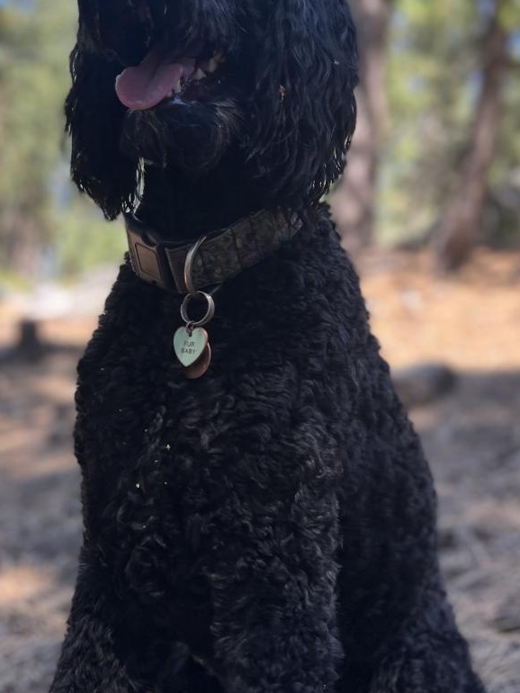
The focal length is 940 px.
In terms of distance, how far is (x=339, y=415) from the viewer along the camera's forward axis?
68.0 inches

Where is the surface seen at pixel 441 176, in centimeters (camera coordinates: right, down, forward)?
(314, -293, 1591)

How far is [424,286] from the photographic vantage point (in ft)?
34.7

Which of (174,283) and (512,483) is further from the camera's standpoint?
(512,483)

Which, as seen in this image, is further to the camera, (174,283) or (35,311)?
(35,311)

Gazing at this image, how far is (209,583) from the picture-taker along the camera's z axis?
167 centimetres

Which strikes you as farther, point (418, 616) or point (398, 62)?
point (398, 62)

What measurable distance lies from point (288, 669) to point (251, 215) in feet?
2.59

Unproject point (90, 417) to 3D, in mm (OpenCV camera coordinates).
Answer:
(-315, 130, 1781)

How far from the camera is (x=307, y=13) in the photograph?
5.44 ft

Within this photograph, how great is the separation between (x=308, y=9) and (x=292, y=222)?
0.39 m

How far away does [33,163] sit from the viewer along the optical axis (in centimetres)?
2306

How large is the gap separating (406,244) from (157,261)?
12845 millimetres

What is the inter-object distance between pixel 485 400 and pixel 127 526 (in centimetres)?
509

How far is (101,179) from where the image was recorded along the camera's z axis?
6.00 ft

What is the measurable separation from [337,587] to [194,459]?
0.44 m

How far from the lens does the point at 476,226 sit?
11.3 m

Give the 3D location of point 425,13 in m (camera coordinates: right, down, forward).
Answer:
(1.85, -3.73, 10.19)

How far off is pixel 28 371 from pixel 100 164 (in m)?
7.06

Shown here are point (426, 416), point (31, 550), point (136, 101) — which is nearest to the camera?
point (136, 101)

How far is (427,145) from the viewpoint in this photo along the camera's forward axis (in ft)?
54.5

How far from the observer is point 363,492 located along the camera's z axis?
1.82 m

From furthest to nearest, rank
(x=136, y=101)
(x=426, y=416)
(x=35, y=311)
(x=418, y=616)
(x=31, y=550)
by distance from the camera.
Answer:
1. (x=35, y=311)
2. (x=426, y=416)
3. (x=31, y=550)
4. (x=418, y=616)
5. (x=136, y=101)
